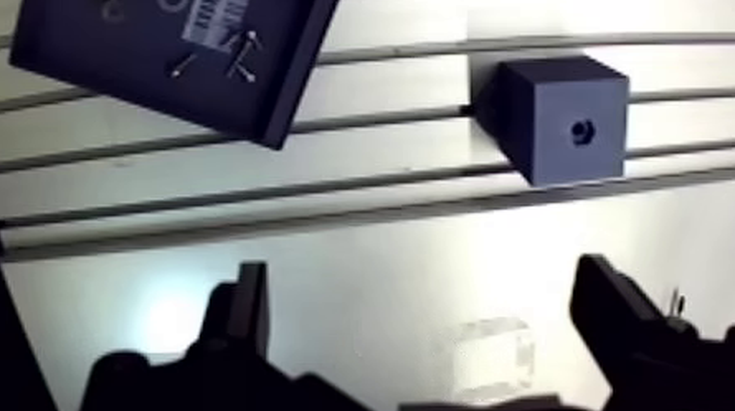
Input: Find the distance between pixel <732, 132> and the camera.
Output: Roughly 51.7 centimeters
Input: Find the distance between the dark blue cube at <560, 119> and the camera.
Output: Roughly 41.5 centimeters
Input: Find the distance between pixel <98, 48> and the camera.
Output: Roughly 41.5 centimeters
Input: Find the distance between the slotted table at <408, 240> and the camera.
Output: Roughly 51.1 centimeters
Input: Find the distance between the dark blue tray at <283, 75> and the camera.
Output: Roughly 43.5 centimeters
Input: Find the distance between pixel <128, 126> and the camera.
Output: Roughly 45.1 centimeters
